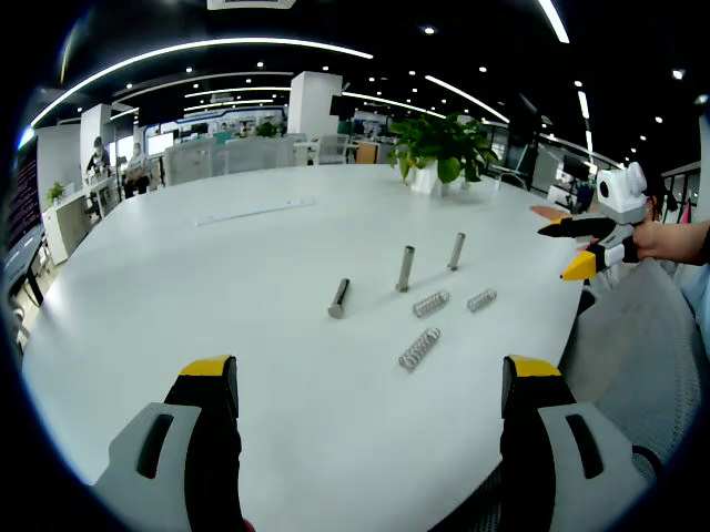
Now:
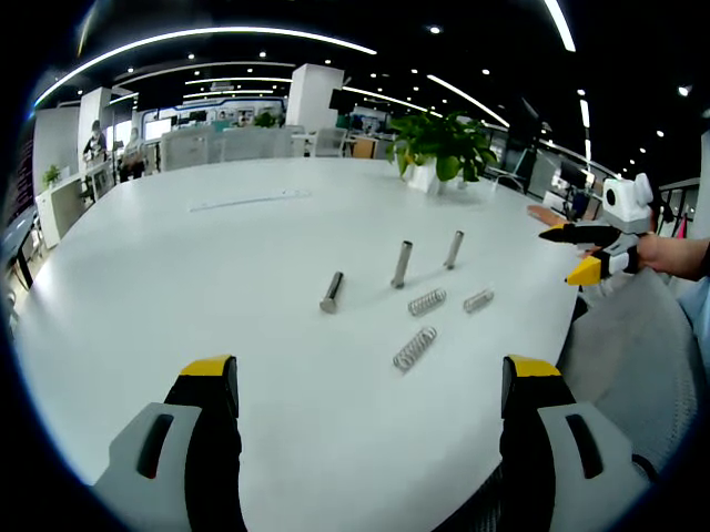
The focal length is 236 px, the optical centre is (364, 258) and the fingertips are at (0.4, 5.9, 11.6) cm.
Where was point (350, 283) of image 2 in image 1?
[356, 288]
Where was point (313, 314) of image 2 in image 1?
[320, 319]
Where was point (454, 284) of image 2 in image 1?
[457, 285]
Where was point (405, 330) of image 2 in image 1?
[410, 332]
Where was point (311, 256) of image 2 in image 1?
[317, 264]
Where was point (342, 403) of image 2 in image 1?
[348, 404]
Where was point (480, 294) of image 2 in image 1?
[484, 293]
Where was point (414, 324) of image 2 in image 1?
[418, 325]
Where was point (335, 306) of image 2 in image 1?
[342, 311]
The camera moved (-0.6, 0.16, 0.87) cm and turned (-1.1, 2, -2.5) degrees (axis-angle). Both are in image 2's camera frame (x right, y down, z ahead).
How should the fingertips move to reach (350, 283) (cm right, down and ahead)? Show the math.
Match in image 1: (356, 288)
Lens distortion: small
Without the rotation = (356, 288) rotated by (1.1, -2, 2.5) degrees = (347, 283)
Shift in x = 347 − 350 = -3 px, too small to triangulate
Depth ≈ 27.2 cm
Right of the camera = (x − centre x) × depth ÷ focal length = (350 − 364) × 27.2 ÷ 236 = -1.6 cm
Down from the camera = (y − centre y) × depth ÷ focal length = (283 − 258) × 27.2 ÷ 236 = 2.9 cm
From the fingertips = (right, down, depth) − fingertips = (-1.6, 2.9, 27.2) − (0.4, 5.9, 11.6) = (-2.0, -3.0, 15.6) cm
Between the fingers? no
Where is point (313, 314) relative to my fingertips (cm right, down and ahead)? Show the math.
Match in image 1: (320, 319)
Lens distortion: small
Without the rotation = (320, 319) rotated by (1.1, -2, 2.5) degrees = (309, 312)
Shift in x = 309 − 313 = -4 px, too small to triangulate
Depth ≈ 22.1 cm
Right of the camera ≈ -5.0 cm
Down from the camera ≈ 5.4 cm
From the fingertips = (right, down, depth) − fingertips = (-5.0, 5.4, 22.1) − (0.4, 5.9, 11.6) = (-5.4, -0.5, 10.5) cm
Between the fingers? no
